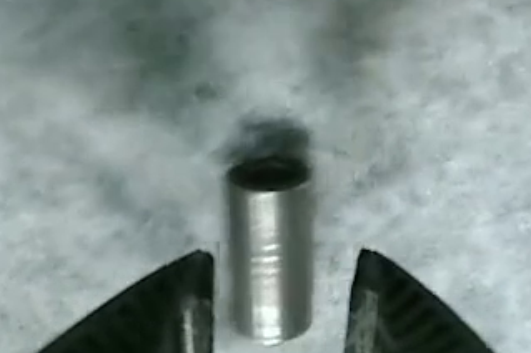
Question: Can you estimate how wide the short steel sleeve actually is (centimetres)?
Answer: Approximately 1.8 centimetres.

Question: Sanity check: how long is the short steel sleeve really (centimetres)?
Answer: around 3.8 centimetres

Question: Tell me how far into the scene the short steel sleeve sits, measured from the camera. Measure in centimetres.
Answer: That's 14.5 centimetres.

